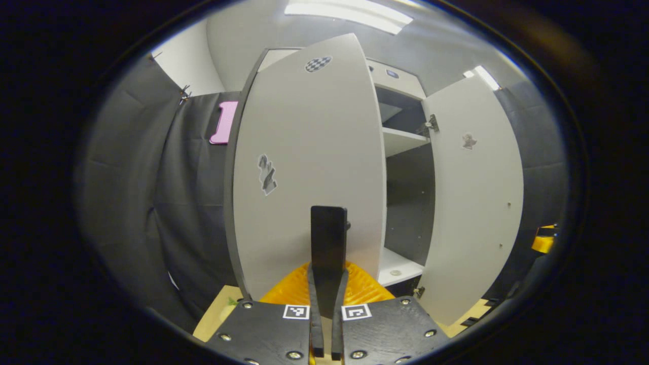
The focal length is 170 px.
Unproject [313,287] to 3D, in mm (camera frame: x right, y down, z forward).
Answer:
(-6, 71, 81)

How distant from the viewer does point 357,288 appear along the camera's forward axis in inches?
2.93

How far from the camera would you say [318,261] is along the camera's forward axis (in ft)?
0.329

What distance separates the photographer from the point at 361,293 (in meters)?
0.069

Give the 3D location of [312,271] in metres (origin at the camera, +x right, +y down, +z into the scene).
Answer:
(-0.008, 0.071, 0.102)

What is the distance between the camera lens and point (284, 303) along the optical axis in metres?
0.060

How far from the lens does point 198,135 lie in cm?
26.9

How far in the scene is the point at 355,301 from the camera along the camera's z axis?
0.201ft

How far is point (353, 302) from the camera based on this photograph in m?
0.060

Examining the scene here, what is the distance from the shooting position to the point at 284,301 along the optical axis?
0.063 metres

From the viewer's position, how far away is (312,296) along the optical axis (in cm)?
7.1
